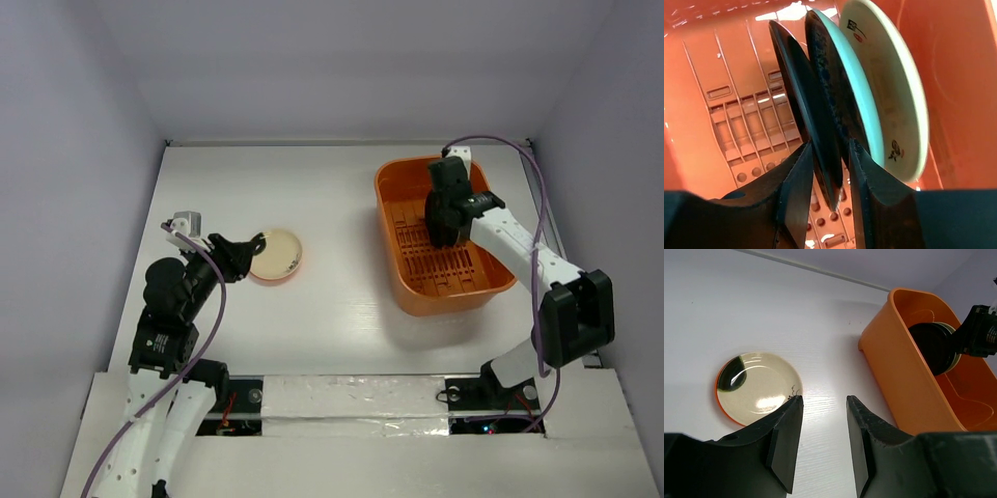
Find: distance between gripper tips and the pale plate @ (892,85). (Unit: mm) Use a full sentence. The straight-line distance between the gripper tips and the pale plate @ (892,85) is 53 millimeters.
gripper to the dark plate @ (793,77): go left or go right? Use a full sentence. Relative to my fingers, the dark plate @ (793,77) is on my left.
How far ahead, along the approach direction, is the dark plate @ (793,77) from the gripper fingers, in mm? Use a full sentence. The forward offset of the dark plate @ (793,77) from the gripper's fingertips along the approach axis is 20 millimeters.
